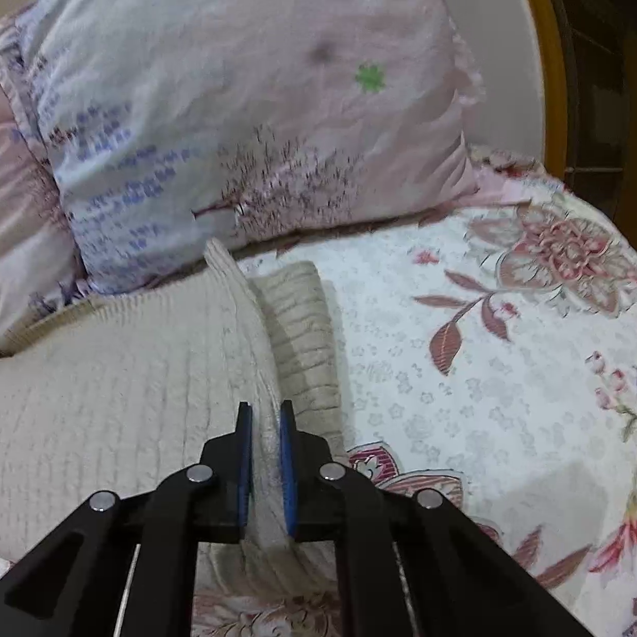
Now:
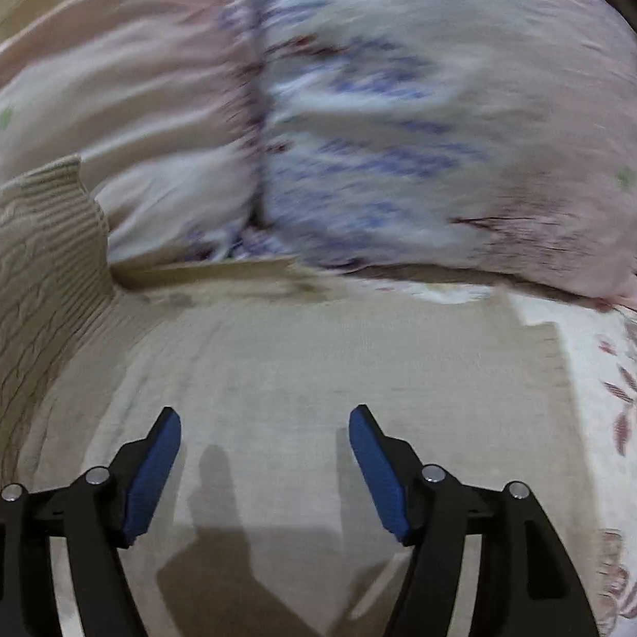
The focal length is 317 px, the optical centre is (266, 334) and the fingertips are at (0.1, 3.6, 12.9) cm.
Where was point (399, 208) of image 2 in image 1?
[148, 227]
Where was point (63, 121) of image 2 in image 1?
out of view
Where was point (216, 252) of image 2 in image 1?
[57, 306]
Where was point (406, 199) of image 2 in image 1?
[153, 216]
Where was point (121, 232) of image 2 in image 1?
out of view
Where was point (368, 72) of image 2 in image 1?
[94, 136]
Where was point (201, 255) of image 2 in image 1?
[50, 311]
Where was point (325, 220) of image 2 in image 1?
[111, 257]
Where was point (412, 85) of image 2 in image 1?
[121, 129]
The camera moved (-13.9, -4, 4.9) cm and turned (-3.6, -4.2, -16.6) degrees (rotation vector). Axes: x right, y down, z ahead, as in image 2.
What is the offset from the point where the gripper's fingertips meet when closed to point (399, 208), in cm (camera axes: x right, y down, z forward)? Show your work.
In image 1: (148, 227)
Lens distortion: too large to triangulate
Depth ≈ 19.4 cm
Right of the camera ≈ 9.3 cm
Down from the camera ≈ -8.8 cm
From the fingertips = (right, down, depth) - fingertips = (9.3, -8.8, 19.4) - (0.1, 3.6, 12.9) = (9.2, -12.4, 6.5) cm
Would closing now pinch that exact spot? no
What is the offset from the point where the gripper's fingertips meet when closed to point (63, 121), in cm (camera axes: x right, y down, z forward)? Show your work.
In image 1: out of view, so can't triangulate
Depth ≈ 16.4 cm
Right of the camera ≈ -15.6 cm
Down from the camera ≈ -16.4 cm
From the fingertips = (right, down, depth) - fingertips = (-15.6, -16.4, 16.4) - (0.1, 3.6, 12.9) = (-15.7, -20.0, 3.5) cm
Would closing now pinch that exact spot? no
